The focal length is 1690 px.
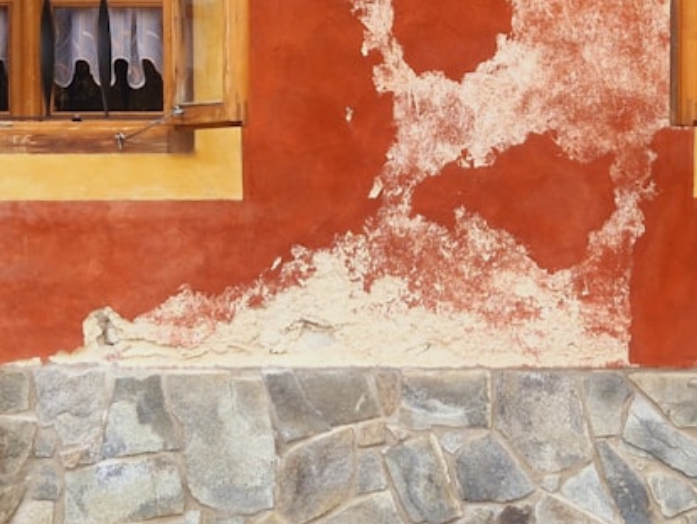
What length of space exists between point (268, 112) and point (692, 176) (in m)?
1.33

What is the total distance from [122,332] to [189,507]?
0.58 m

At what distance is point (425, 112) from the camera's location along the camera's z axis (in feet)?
17.2

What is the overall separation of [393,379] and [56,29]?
5.18 ft

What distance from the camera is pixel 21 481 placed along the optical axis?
534 cm

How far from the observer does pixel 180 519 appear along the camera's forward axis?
5.30 metres

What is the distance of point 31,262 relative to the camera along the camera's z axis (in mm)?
5318

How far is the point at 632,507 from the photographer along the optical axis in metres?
5.20

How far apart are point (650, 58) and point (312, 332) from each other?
136cm

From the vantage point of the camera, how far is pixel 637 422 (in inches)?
205

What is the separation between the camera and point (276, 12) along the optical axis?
207 inches

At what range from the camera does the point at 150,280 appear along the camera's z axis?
17.4 feet

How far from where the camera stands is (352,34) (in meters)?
5.24

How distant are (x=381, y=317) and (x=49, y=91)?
4.31 ft

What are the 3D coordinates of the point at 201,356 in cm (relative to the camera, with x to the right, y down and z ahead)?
(-45, 29, 530)

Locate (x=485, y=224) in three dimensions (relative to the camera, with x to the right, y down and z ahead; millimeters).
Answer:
(428, -115, 5242)

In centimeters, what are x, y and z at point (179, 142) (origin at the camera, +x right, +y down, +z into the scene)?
(-52, -37, 528)

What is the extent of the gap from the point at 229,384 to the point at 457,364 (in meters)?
0.71
